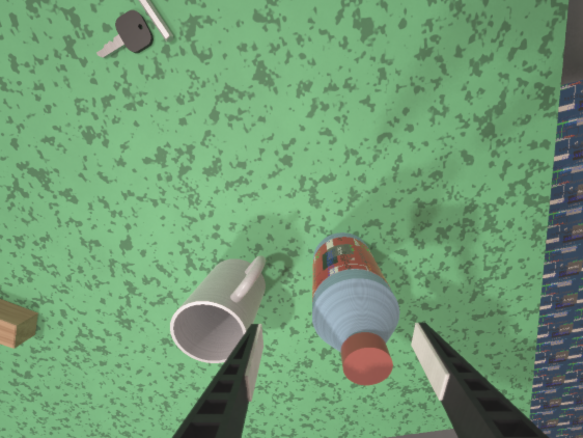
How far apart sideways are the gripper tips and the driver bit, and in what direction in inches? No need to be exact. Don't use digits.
Left by six inches
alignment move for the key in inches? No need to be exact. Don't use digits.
Left by seven inches, up by seven inches
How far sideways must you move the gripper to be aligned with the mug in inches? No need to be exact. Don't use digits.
Left by five inches
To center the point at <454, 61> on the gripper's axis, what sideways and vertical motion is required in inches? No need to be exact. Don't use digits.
Right by five inches, up by seven inches
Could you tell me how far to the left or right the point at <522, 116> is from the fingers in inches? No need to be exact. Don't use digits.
Right by eight inches
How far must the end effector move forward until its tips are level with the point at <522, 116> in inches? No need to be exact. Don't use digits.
Six inches
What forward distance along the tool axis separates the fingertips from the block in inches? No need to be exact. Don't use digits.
Five inches
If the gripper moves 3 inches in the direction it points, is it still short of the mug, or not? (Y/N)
Y
